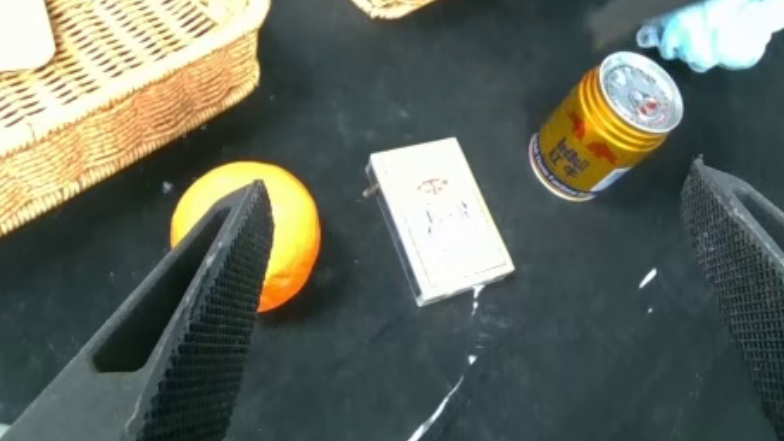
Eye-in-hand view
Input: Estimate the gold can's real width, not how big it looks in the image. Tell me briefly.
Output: That'd be about 60 mm.
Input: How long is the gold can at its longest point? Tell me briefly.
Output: It measures roughly 106 mm.
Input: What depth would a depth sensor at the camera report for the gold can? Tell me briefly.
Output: I'd say 339 mm.
